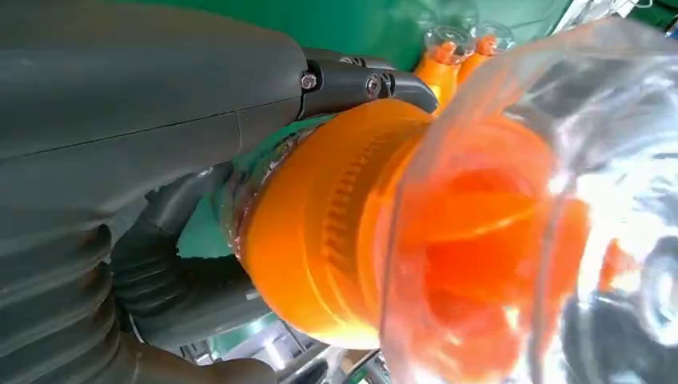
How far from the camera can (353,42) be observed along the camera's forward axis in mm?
362
